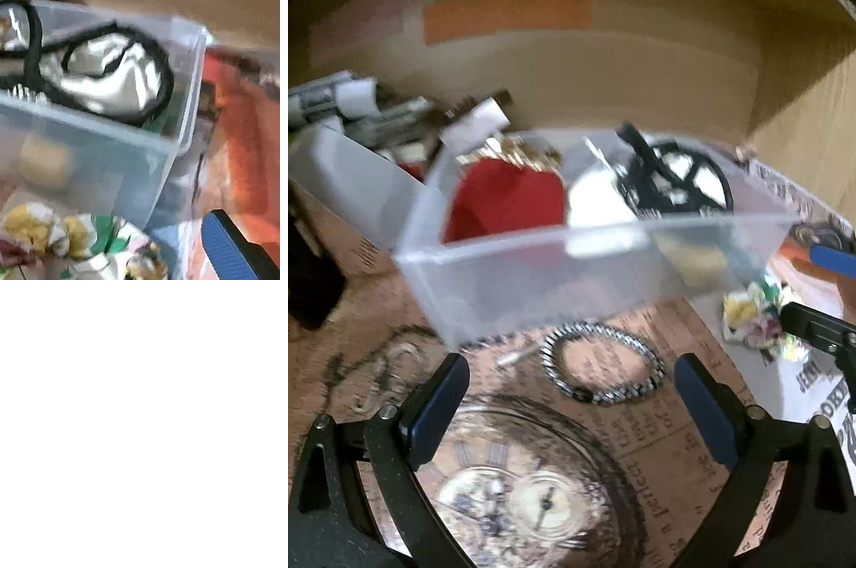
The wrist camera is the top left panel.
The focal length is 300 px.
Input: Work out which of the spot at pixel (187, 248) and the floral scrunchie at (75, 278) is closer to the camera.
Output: the floral scrunchie at (75, 278)
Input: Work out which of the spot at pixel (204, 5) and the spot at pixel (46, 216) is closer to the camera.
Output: the spot at pixel (46, 216)
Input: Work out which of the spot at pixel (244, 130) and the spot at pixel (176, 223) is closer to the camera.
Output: the spot at pixel (176, 223)
